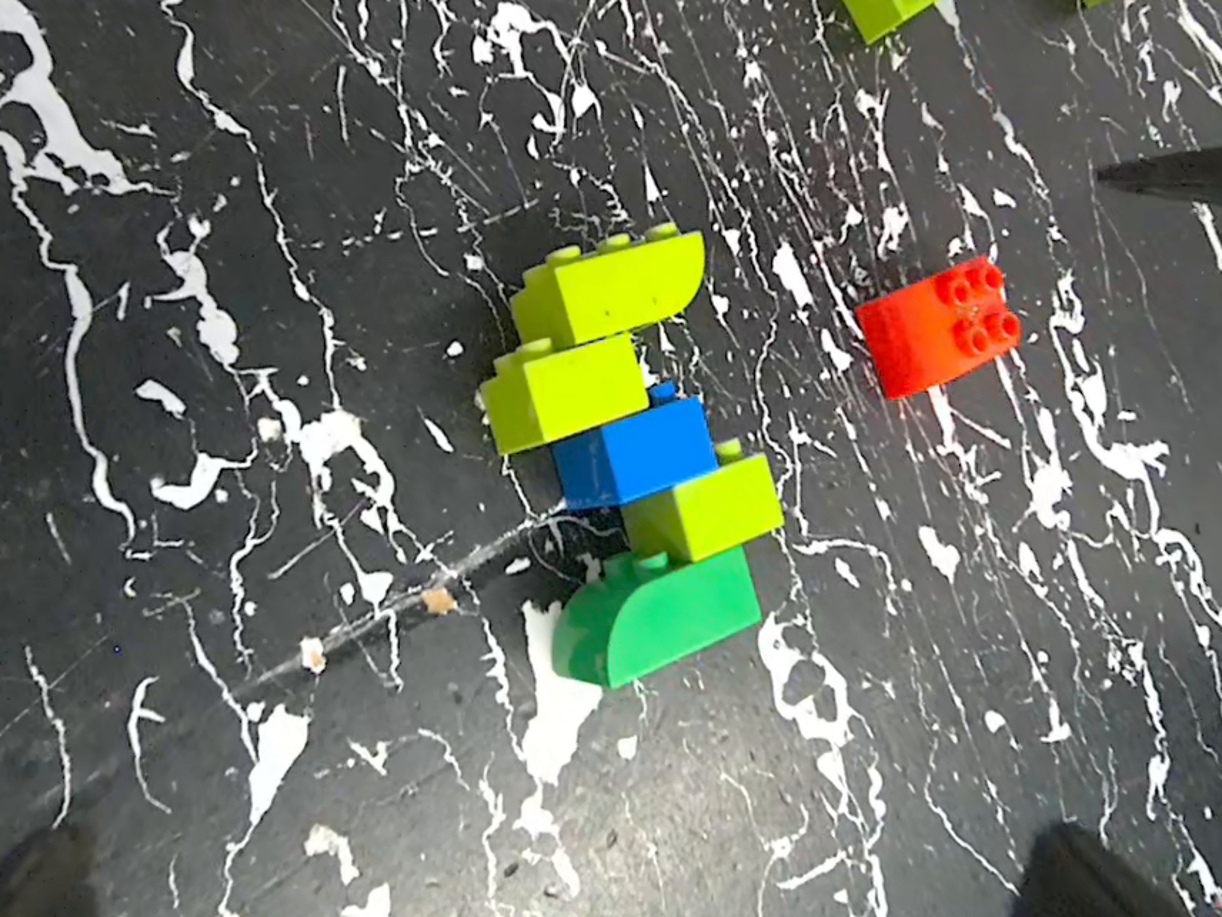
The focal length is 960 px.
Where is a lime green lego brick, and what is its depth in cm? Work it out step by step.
Pixel: (600, 294)
Opposite edges: (513, 311), (704, 263)
Size in pixels = sqrt((704 - 513)^2 + (311 - 263)^2) = 197 px
Actual size ≈ 5.2 cm
Distance from the camera = focal length * actual size / size in pixels = 960 * 5.2 / 197 = 25.3 cm
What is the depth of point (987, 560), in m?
0.33
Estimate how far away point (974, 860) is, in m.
0.30
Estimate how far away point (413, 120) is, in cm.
26.5
